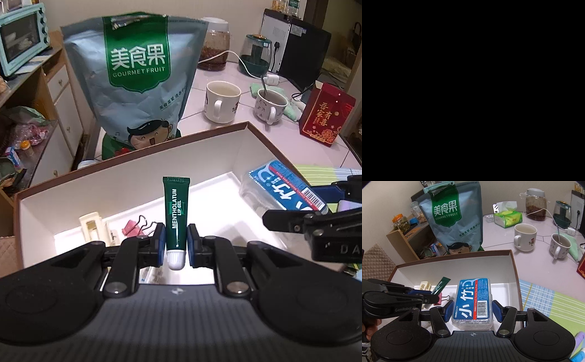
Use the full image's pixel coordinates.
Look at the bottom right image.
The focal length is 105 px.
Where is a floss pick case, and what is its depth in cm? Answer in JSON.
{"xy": [473, 300], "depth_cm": 13.1}
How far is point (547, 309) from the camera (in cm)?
20.8
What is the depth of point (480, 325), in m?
0.11
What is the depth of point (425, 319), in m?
0.08
